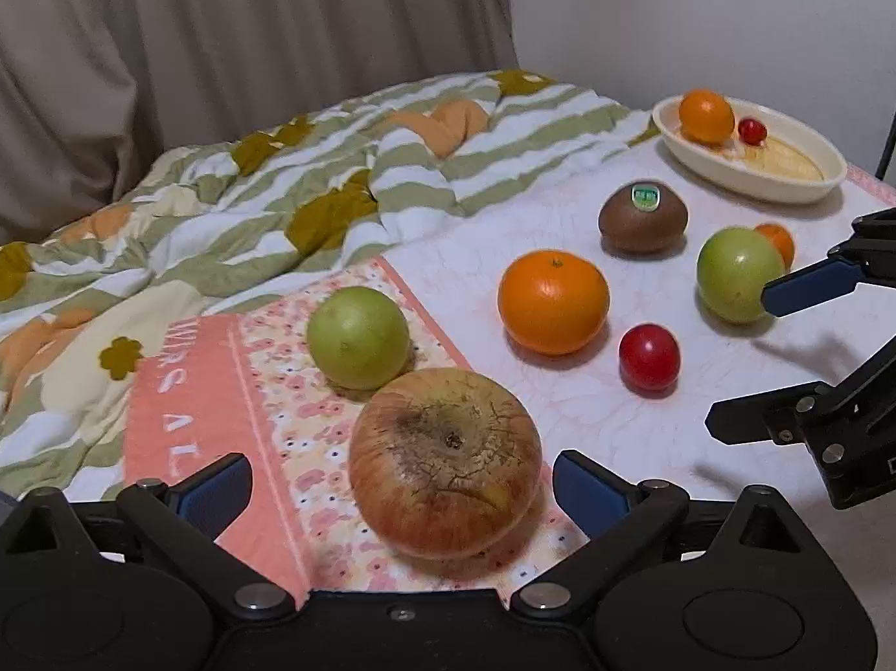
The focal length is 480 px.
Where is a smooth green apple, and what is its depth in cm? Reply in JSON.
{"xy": [358, 337], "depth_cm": 22.9}
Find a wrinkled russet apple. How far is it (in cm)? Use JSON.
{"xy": [446, 466], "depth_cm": 14.8}
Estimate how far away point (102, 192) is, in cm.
107.9
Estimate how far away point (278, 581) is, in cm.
18.5
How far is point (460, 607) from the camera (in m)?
0.060
